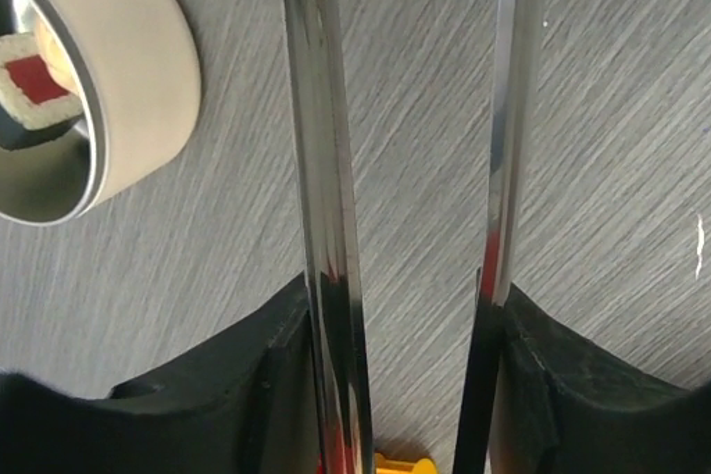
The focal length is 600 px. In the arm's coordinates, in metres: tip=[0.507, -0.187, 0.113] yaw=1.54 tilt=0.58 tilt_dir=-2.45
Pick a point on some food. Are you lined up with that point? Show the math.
Food: at (18, 103)
Where the gripper would land: (501, 152)
Offset right in the image: about -0.195 m
Offset up in the image: about 0.009 m
Image right, in the arm's axes = (cos(yaw), sin(yaw)) = (cos(1.54), sin(1.54)) = (0.031, 1.000)
Image up, in the arm's axes = (-sin(yaw), cos(yaw)) = (-1.000, 0.031)
Move = offset right * image right + offset up * image up = -0.195 * (0.031, 1.000) + 0.009 * (-1.000, 0.031) = (-0.015, -0.195) m
Goal = tip + move = (0.507, -0.187) + (-0.015, -0.195) = (0.492, -0.382) m
Length of the move = sqrt((-0.015)^2 + (-0.195)^2) = 0.196 m
Lined up (within 0.02 m)? 0.196 >= 0.02, so no
